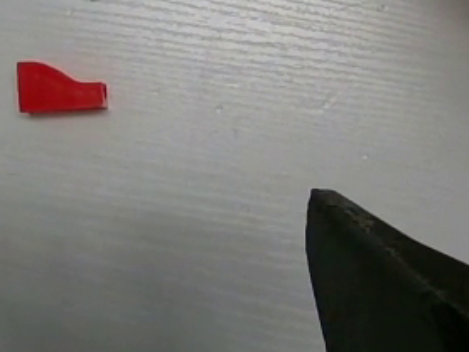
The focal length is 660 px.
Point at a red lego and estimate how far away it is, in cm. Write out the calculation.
Location: (61, 88)
Endpoints: (17, 88), (107, 88)
Size in the image = 107 - 17 = 90 px
Physical size ≈ 3.4 cm
Distance from the camera = focal length × physical size / size in the image = 660 × 3.4 / 90 = 24.9 cm
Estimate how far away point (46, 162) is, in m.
0.26
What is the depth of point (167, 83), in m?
0.26
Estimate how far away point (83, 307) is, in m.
0.26
